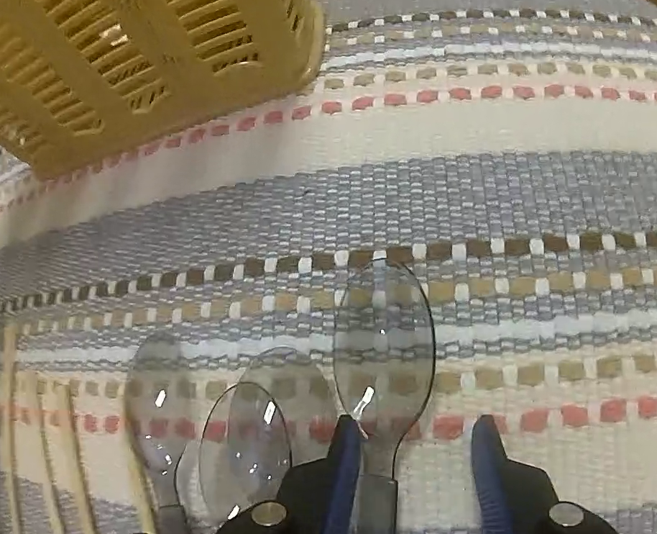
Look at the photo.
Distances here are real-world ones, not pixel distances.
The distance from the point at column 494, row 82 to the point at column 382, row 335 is 11.3 centimeters.
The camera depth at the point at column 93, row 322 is 17.4 centimeters.
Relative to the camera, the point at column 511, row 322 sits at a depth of 12.6 centimeters.
